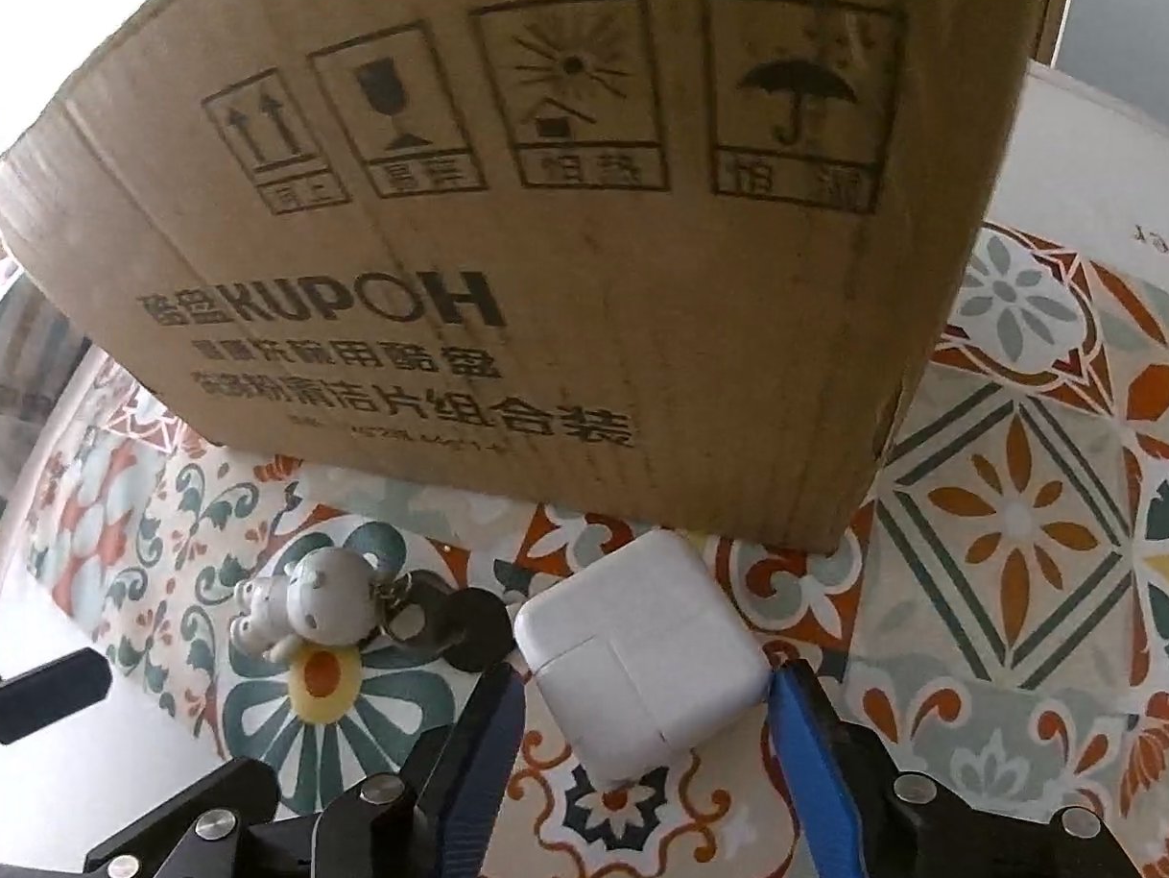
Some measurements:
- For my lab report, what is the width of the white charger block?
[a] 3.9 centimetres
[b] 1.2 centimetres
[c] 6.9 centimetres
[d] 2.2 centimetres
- a
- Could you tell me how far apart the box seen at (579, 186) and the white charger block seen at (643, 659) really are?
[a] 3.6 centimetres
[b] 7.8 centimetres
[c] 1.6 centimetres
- b
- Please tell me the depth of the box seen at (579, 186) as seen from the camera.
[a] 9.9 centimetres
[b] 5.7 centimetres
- b
